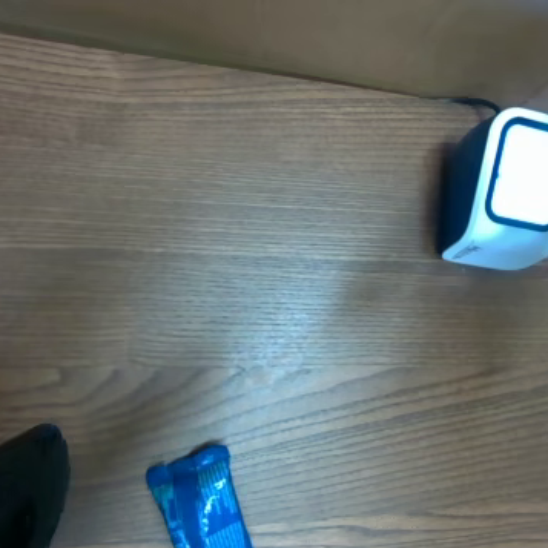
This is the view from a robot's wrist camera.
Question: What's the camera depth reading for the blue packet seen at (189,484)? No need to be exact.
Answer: 36 centimeters

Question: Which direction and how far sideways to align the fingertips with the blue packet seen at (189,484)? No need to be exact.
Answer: left 10 centimeters

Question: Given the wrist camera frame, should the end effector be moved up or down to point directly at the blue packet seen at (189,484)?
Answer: down

